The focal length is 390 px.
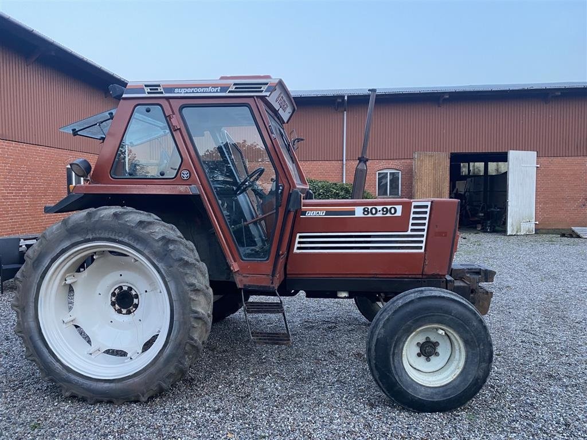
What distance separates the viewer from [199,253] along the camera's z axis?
3346 millimetres

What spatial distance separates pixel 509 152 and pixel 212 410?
1492cm

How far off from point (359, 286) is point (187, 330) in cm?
147

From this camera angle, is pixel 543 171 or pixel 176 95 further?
pixel 543 171

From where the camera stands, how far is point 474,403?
2.91 meters

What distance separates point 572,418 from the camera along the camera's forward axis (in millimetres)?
2736

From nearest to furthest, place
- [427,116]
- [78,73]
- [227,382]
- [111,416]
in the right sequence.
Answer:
1. [111,416]
2. [227,382]
3. [78,73]
4. [427,116]

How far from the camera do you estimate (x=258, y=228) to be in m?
3.29

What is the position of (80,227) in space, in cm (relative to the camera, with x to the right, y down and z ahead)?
(-153, 6, 281)

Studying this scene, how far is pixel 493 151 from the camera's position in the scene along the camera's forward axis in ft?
49.1

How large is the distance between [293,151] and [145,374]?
2.39m

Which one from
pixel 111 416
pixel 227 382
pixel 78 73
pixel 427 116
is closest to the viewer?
pixel 111 416

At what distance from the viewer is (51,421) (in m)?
2.62

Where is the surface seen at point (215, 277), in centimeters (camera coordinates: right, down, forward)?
(-67, 49, 333)

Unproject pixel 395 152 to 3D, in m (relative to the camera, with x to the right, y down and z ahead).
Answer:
(3.96, -2.62, 15.21)

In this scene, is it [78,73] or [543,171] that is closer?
[78,73]

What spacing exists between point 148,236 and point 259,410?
4.83 ft

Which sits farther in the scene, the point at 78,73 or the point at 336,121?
the point at 336,121

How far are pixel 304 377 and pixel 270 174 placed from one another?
1.74 meters

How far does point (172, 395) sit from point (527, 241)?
1342 cm

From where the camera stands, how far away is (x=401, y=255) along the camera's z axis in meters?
3.30

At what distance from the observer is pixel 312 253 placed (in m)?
3.34

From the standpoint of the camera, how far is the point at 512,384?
321 centimetres
